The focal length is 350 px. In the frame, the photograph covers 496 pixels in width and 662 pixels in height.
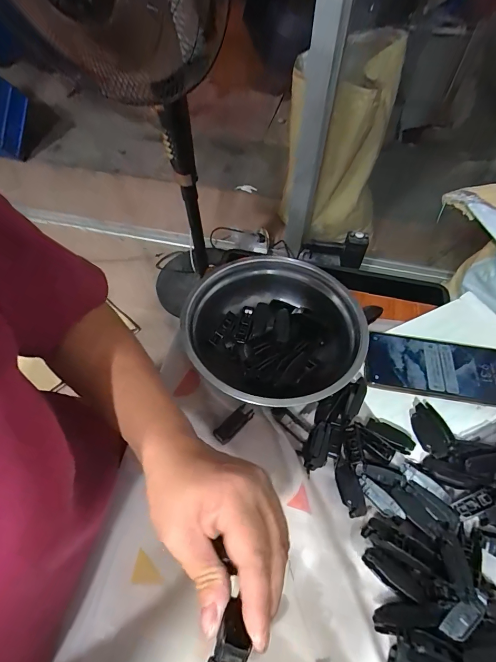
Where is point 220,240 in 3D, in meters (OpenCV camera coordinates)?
(-0.106, -0.354, 1.367)

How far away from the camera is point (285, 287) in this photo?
455 millimetres

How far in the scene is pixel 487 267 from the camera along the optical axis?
948 mm

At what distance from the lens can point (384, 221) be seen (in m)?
1.287

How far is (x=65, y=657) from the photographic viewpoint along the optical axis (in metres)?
0.257

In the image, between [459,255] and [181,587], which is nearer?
[181,587]

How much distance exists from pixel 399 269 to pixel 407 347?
0.915 meters

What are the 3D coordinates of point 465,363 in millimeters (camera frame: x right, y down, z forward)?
(255, 39, 409)

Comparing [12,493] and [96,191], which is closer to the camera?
[12,493]

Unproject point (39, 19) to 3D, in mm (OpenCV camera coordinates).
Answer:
(-343, -513, 574)

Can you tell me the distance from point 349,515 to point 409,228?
1.192 metres

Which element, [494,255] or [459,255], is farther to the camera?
[459,255]

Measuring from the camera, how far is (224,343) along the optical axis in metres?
0.426

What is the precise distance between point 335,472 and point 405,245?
1.193 metres

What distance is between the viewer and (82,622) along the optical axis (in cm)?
27.1

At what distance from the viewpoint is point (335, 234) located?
1.335m

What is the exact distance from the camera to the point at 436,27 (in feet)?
4.281

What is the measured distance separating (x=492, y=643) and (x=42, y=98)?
264.5 centimetres

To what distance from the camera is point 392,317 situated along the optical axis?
0.471 metres

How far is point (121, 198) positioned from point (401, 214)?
1233 millimetres

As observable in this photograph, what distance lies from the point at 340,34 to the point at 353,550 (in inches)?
48.31

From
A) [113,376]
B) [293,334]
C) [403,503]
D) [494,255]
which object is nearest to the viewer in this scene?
[113,376]

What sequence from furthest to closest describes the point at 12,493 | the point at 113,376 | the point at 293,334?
the point at 293,334 > the point at 113,376 > the point at 12,493
